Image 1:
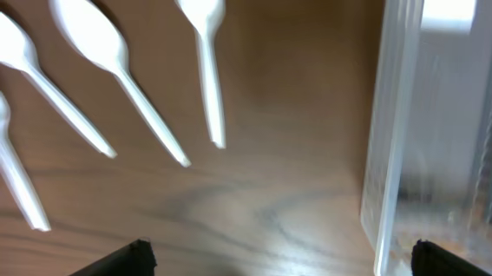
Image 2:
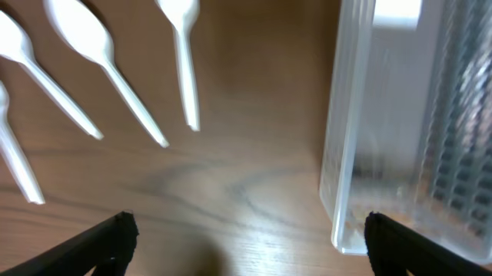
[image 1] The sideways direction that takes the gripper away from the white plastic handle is right.
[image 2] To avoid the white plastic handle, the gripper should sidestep right.
